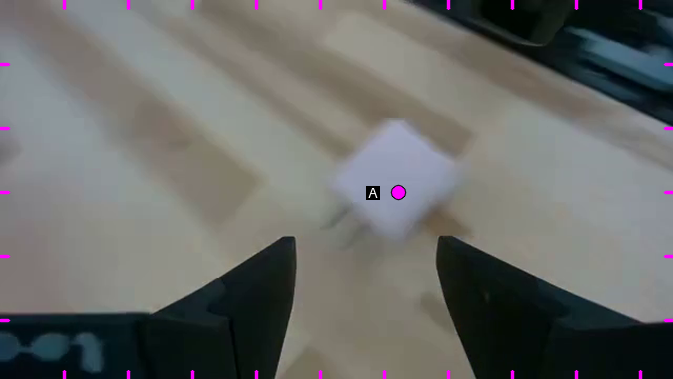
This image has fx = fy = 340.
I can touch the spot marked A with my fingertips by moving 15 millimeters right, 7 millimeters up and 39 millimeters forward.
